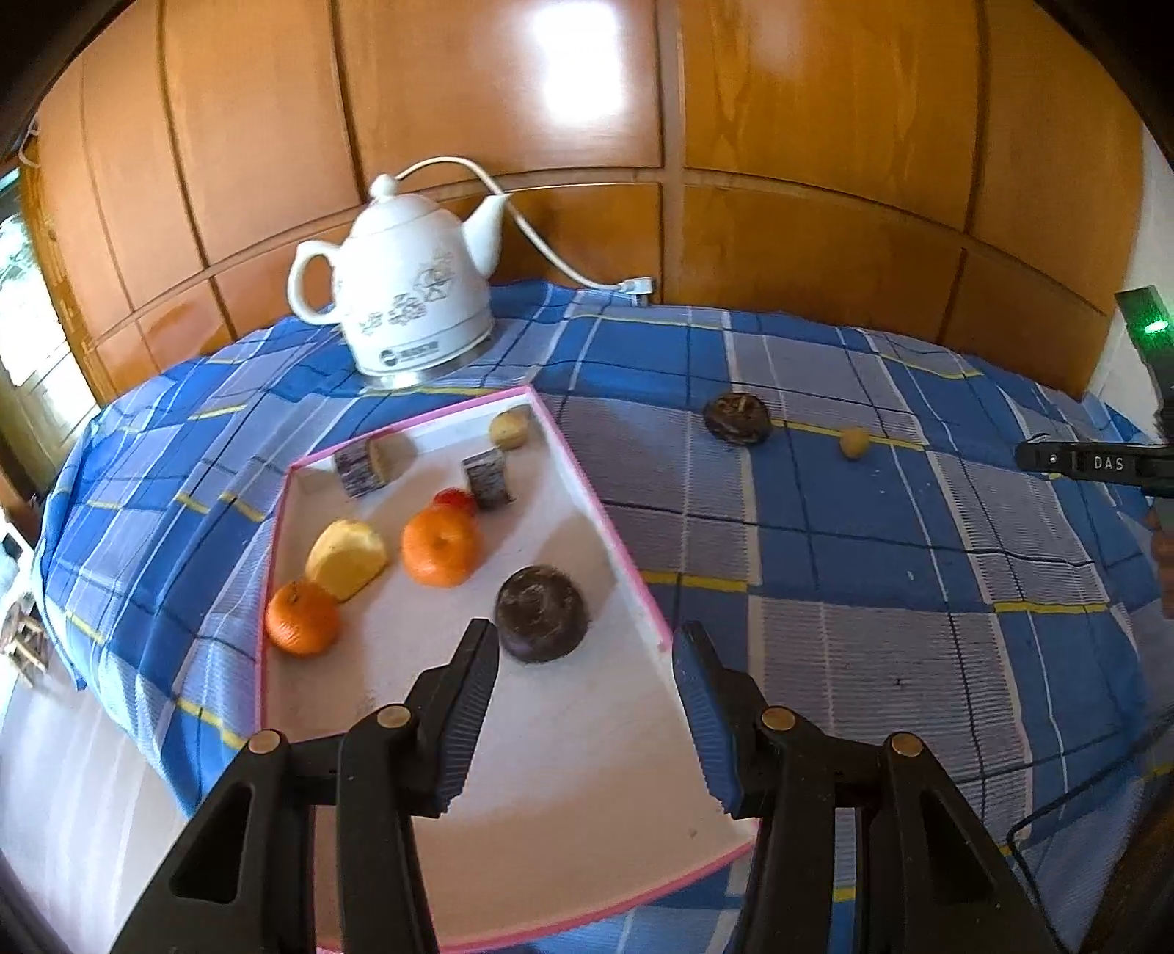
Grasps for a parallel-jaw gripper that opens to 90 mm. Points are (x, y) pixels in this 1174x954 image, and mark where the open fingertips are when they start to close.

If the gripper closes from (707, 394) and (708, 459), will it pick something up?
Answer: No

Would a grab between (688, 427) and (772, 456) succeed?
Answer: No

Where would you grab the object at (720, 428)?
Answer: [[686, 430], [780, 421]]

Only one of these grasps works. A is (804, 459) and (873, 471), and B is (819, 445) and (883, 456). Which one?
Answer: B

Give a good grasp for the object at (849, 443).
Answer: [[825, 436], [876, 461]]

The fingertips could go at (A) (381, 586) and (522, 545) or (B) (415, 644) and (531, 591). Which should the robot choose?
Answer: A

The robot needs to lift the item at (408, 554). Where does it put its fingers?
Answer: [[396, 589], [502, 542]]

